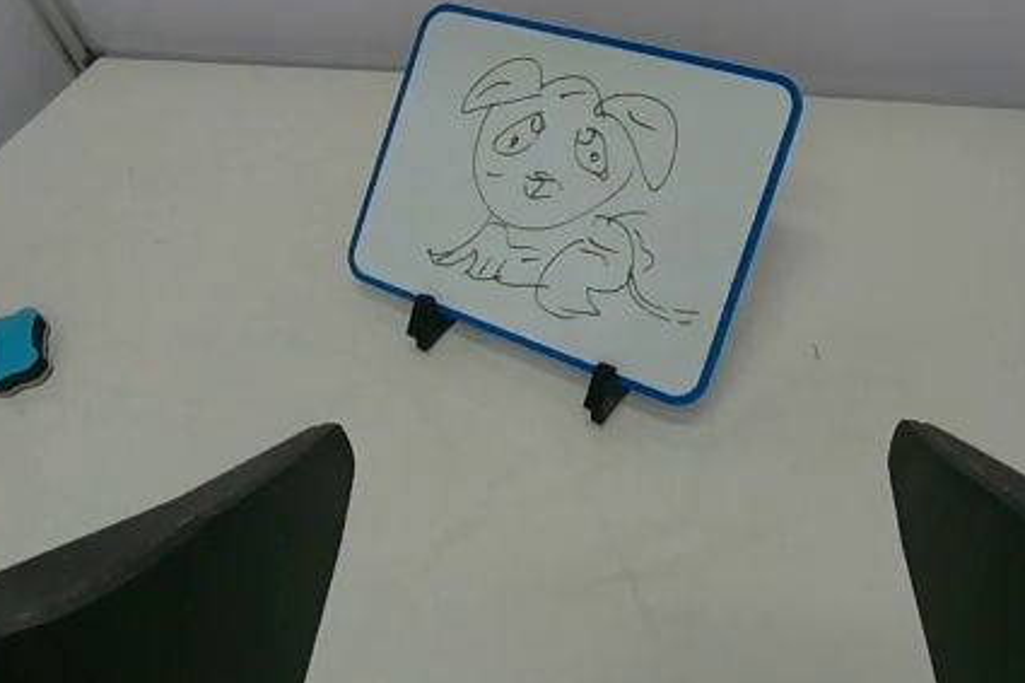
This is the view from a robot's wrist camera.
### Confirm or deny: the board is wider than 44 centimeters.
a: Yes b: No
b: No

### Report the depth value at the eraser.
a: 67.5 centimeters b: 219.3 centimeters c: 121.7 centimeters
a: 67.5 centimeters

